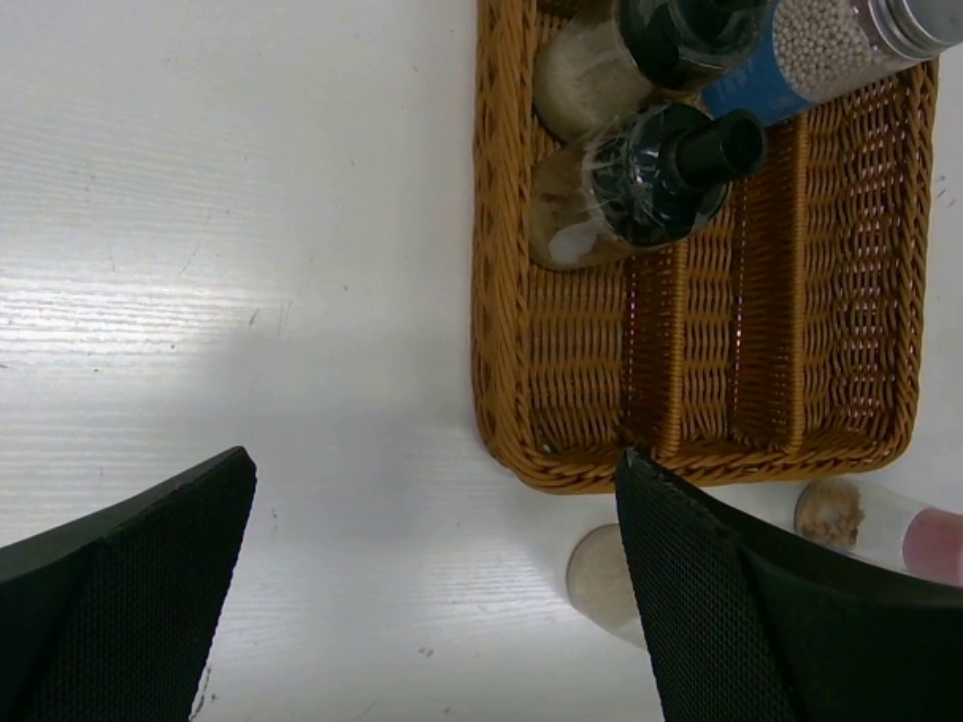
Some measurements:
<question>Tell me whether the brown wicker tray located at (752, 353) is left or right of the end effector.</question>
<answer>right</answer>
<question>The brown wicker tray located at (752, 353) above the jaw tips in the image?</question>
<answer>yes</answer>
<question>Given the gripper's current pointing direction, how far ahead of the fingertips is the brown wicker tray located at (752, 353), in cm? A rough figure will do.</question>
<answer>19 cm</answer>
